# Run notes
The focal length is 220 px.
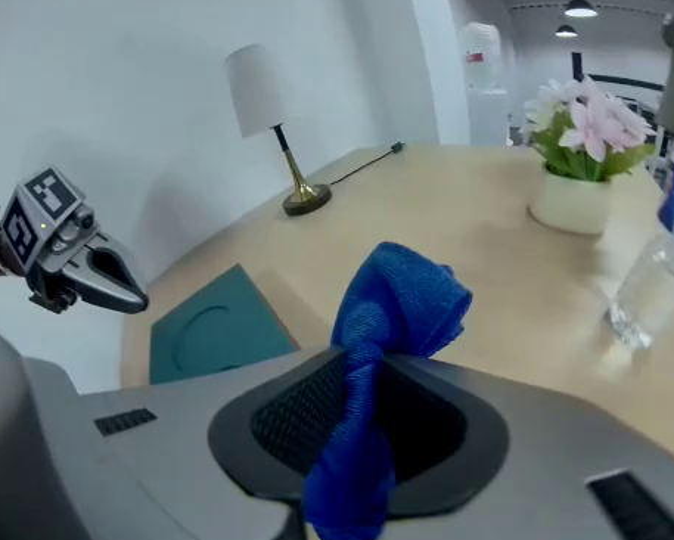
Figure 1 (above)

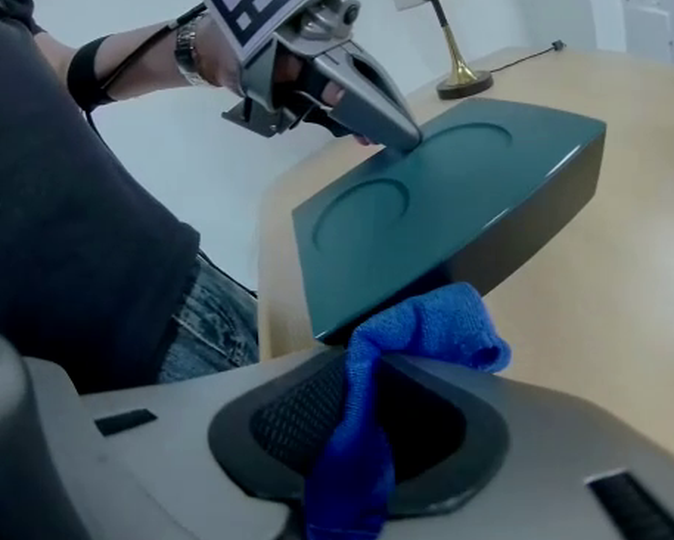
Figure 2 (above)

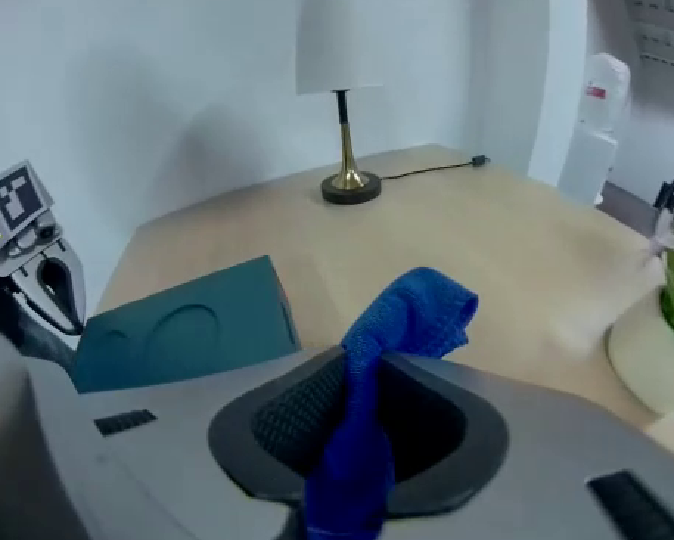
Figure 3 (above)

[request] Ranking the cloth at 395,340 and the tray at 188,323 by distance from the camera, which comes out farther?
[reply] The tray
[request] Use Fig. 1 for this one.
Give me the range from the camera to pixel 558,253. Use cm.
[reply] Approximately 20.6 cm
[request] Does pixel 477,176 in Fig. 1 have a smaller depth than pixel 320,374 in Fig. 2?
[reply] Nope
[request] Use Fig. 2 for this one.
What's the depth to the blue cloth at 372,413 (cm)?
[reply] Approximately 10.3 cm
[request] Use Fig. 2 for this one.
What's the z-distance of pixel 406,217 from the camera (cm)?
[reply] Approximately 13.0 cm
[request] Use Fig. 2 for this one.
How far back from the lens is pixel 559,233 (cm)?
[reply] Approximately 12.0 cm
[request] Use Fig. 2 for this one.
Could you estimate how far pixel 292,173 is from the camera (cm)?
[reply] Approximately 57.1 cm
